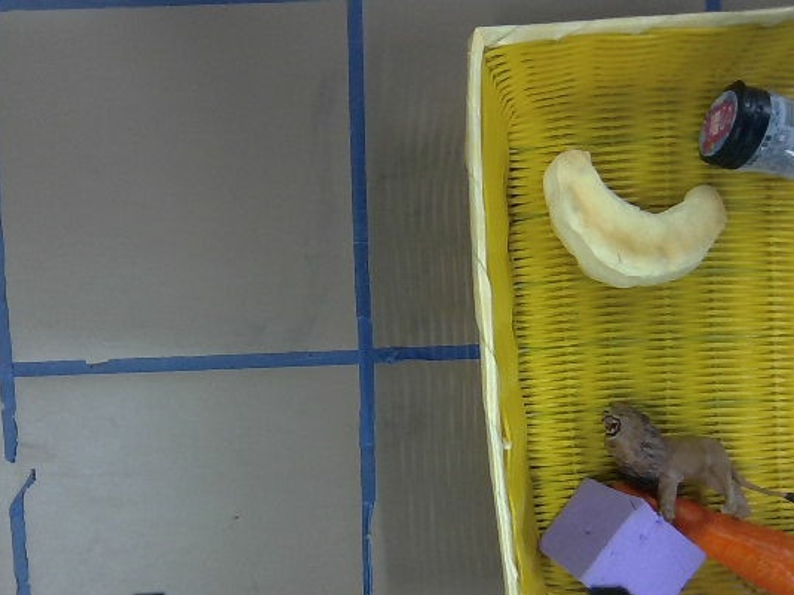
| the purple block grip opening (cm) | 5.6 |
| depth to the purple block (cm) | 40.6 |
